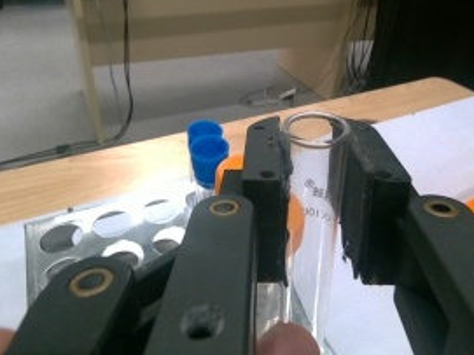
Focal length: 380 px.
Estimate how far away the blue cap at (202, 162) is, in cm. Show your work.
Real size ≈ 1.9 cm
Opposite edges: (196, 177), (214, 136)
Apparent size = √((214 - 196)² + (177 - 136)²) = 45 px
Distance from the camera = focal length × real size / apparent size = 380 × 1.9 / 45 = 16.0 cm
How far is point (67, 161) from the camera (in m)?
0.378
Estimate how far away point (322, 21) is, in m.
1.779
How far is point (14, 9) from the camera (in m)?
3.096
